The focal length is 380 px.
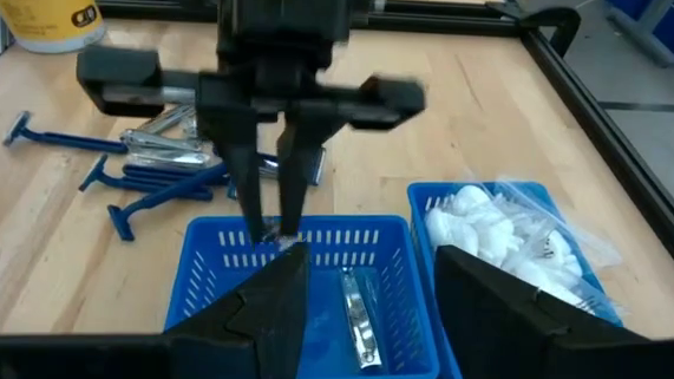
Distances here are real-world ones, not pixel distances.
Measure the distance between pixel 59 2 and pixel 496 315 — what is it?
0.583 meters

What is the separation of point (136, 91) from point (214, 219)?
10.5 centimetres

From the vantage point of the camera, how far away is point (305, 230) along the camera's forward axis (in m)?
0.274

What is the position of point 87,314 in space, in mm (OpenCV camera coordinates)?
(-177, 89, 267)

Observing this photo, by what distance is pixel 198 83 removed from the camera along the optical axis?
191mm

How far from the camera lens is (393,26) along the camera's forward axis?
1.924ft

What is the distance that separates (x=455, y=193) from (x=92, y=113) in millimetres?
387

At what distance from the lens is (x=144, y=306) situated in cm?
27.4

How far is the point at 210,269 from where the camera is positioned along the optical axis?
278 mm

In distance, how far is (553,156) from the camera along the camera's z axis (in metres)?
0.417

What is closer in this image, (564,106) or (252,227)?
(252,227)

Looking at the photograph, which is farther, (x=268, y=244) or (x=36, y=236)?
(x=36, y=236)

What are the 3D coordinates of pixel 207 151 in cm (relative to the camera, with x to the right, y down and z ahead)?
(-12.9, -3.8, 38.0)

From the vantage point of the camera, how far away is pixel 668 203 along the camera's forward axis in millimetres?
354

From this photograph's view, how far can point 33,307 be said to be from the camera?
267mm

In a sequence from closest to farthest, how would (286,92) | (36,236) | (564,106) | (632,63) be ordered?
(286,92) → (36,236) → (564,106) → (632,63)

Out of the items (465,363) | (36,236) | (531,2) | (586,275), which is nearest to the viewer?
(465,363)

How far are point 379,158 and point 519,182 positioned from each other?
0.140 metres

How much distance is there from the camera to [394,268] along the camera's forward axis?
274 mm

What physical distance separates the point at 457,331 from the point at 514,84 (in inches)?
19.69

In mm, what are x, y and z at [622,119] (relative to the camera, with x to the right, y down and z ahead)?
(1483, -362, 1983)

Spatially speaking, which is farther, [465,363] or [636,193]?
[636,193]

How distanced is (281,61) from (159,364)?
182mm
